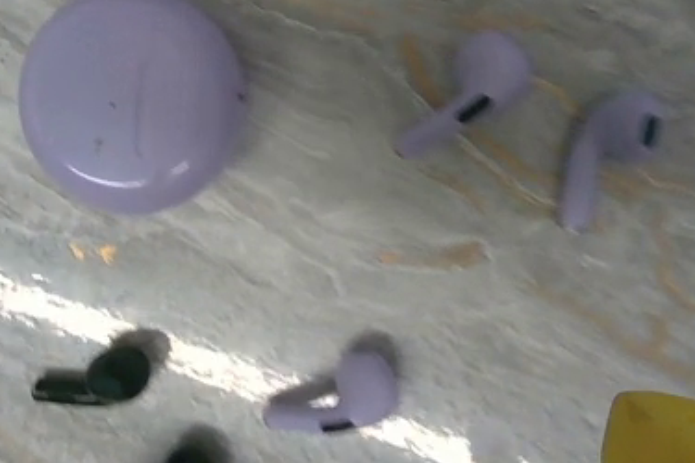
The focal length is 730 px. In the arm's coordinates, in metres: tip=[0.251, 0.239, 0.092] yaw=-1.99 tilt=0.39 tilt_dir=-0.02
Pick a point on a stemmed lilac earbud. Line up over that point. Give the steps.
Stemmed lilac earbud: pixel (366, 380)
Spot straight below the gripper: (344, 284)
Gap right in the picture ≈ 0.005 m
Gap up in the picture ≈ -0.021 m
Picture right, in the arm's axes = (cos(yaw), sin(yaw)) = (cos(-1.99), sin(-1.99)) = (-0.407, -0.913)
Picture up, in the arm's axes = (-sin(yaw), cos(yaw)) = (0.913, -0.407)
Move = gap right × picture right + gap up × picture up = 0.005 × (-0.407, -0.913) + (-0.021) × (0.913, -0.407) = (-0.021, 0.004) m
New position = tip + move = (0.251, 0.239) + (-0.021, 0.004) = (0.230, 0.243) m
Length of the move = √((-0.021)² + 0.004²) = 0.021 m
Lined up before moving (within 0.02 m)? 0.021 ≥ 0.02, so no
